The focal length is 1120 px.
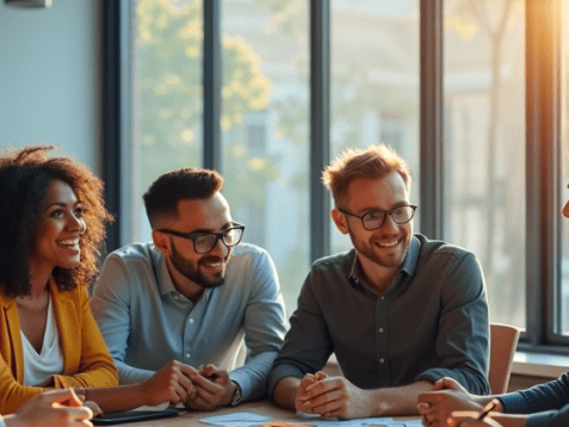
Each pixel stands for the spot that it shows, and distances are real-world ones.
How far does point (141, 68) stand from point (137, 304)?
10.1ft

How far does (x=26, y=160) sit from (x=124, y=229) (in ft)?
10.9

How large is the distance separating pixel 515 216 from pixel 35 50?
3.03m

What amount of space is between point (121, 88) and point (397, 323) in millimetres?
3551

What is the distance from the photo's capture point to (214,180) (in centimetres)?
350

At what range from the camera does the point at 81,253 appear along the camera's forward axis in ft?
10.1

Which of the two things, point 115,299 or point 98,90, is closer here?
point 115,299

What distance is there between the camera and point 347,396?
2703 millimetres

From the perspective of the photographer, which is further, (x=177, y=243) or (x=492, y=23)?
(x=492, y=23)

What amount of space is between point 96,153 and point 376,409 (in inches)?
158

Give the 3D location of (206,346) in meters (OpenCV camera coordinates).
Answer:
(-0.25, 0.43, 3.59)

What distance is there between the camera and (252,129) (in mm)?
5703

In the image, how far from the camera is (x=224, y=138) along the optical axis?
585cm

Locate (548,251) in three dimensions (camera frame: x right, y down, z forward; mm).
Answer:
(1037, 149, 4462)

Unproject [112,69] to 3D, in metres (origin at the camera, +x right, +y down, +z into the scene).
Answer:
(-0.99, -0.83, 6.45)

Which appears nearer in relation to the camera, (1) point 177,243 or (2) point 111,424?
(2) point 111,424

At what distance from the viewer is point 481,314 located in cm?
319

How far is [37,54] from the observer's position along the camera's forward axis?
6276mm

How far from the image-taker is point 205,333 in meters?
3.58

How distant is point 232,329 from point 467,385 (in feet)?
2.94

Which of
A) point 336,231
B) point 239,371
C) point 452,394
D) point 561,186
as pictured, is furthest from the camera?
point 336,231

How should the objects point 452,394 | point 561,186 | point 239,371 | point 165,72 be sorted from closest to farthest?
point 452,394
point 239,371
point 561,186
point 165,72

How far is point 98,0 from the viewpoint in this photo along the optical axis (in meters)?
6.48
